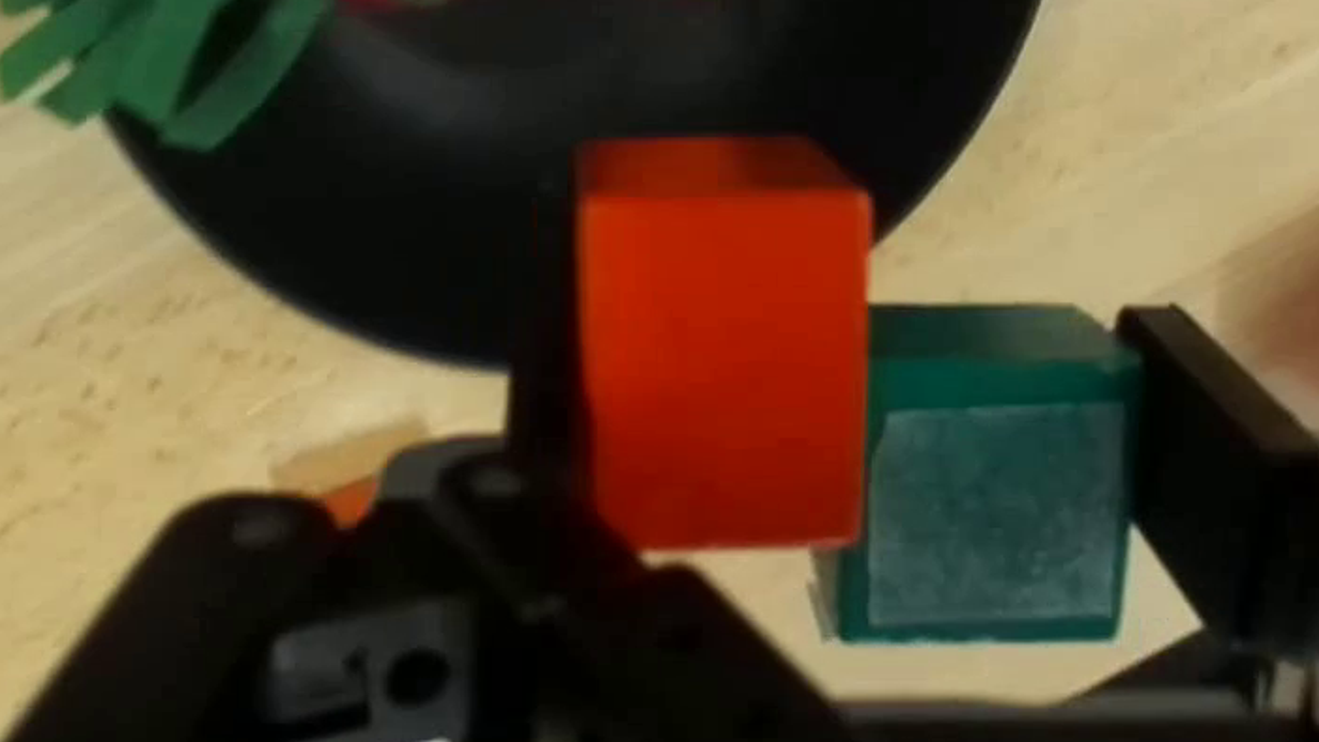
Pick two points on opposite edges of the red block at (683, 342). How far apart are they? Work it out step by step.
Actual size: about 2.7 cm
Opposite edges: (579, 342), (865, 342)
Size in the image = 865 - 579 = 286 px
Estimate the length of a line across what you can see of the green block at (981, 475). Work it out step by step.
Actual size: about 3.8 cm
Opposite edges: (969, 639), (994, 307)
Size in the image = sqrt((994 - 969)^2 + (639 - 307)^2) = 333 px
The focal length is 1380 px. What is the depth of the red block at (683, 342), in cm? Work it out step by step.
Distance = focal length * actual size / size in the image = 1380 * 2.7 / 286 = 13.0 cm
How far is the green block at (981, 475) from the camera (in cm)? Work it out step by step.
Distance = focal length * actual size / size in the image = 1380 * 3.8 / 333 = 15.7 cm
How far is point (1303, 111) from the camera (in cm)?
35.9
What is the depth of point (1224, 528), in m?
0.140
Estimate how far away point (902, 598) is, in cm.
15.0
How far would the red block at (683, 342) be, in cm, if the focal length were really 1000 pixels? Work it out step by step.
Distance = focal length * actual size / size in the image = 1000 * 2.7 / 286 = 9.4 cm
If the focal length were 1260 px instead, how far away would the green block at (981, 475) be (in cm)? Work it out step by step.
Distance = focal length * actual size / size in the image = 1260 * 3.8 / 333 = 14.4 cm
